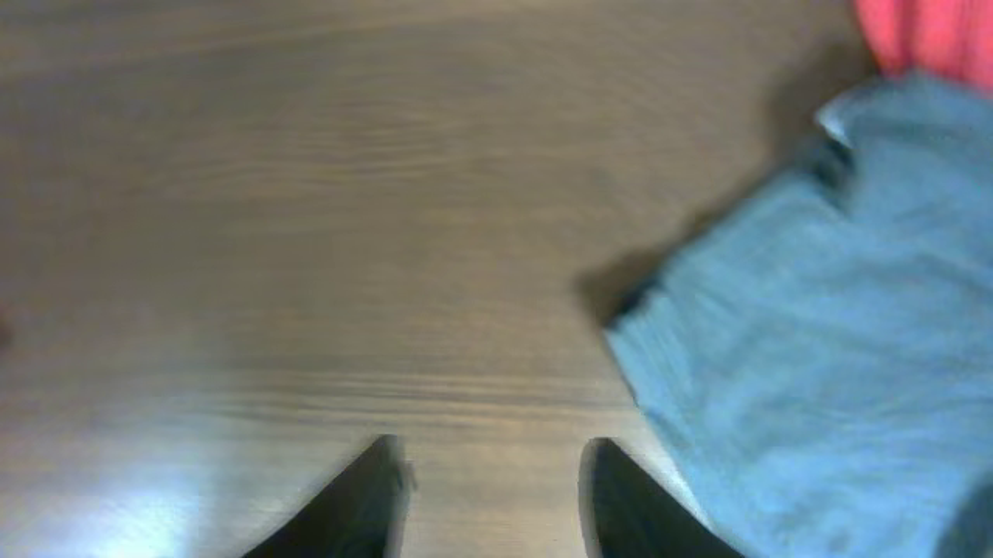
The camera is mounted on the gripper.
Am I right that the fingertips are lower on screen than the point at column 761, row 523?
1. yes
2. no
2
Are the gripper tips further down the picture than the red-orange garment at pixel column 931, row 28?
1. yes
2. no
1
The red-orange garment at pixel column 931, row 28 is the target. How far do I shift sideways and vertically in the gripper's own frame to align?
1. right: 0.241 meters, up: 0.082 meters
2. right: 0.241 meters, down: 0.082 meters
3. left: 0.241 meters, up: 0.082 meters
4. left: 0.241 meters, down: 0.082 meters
1
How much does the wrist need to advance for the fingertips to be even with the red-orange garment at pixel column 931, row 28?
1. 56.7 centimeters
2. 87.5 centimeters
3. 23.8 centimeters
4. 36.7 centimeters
3
